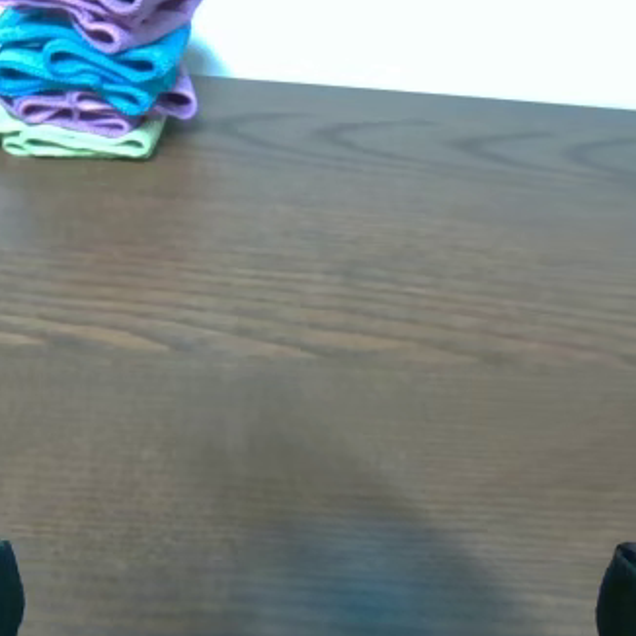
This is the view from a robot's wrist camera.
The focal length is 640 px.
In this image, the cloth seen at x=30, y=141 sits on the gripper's left.
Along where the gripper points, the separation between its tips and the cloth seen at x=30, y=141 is 385 mm.
